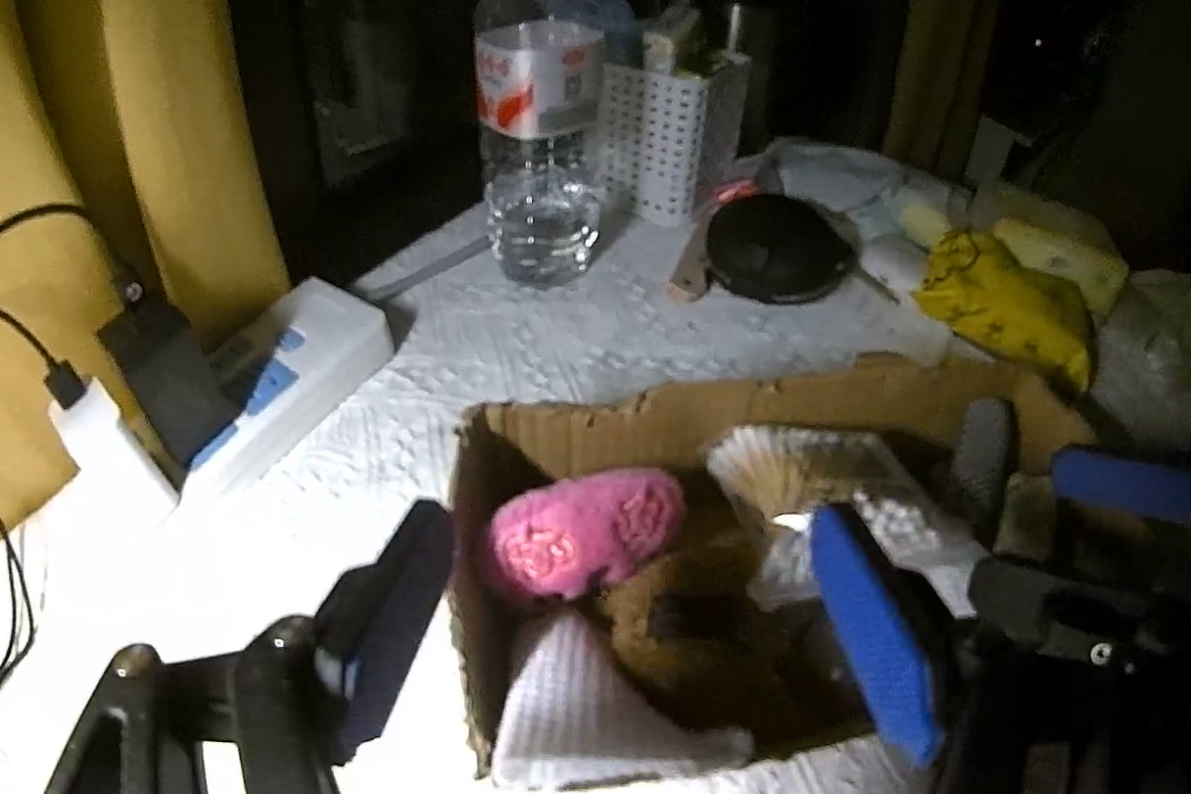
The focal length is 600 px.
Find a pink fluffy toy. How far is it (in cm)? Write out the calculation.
Position in the image: (558, 537)
Edge pixels: (564, 480), (596, 574)
Apparent size = √((596 − 564)² + (574 − 480)²) = 99 px
Physical size ≈ 3.4 cm
Distance = focal length × physical size / apparent size = 600 × 3.4 / 99 = 20.6 cm
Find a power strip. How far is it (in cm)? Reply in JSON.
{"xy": [291, 368], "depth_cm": 26.9}
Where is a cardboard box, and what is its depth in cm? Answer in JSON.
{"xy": [514, 448], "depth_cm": 22.0}
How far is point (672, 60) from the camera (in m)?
0.350
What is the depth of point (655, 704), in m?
0.151
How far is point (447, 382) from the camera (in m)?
0.306
